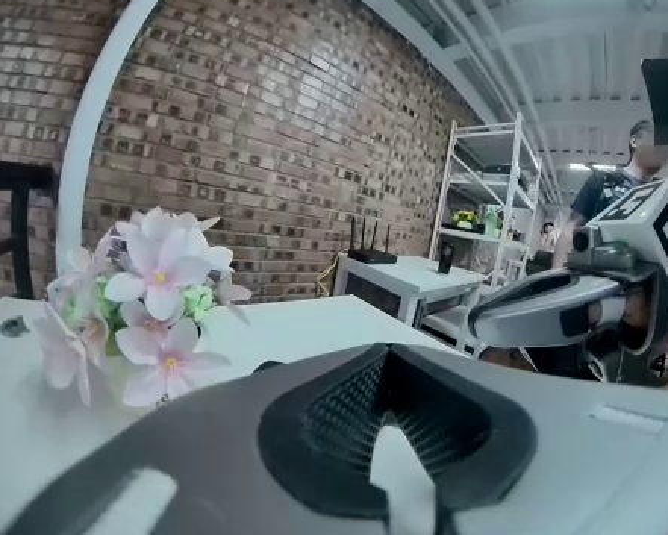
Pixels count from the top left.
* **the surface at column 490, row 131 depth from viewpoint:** 1.37 meters
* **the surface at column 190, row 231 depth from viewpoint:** 0.21 meters
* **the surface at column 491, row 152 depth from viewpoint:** 1.63 meters
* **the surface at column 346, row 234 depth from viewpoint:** 1.35 meters
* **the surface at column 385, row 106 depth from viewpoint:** 1.22 meters
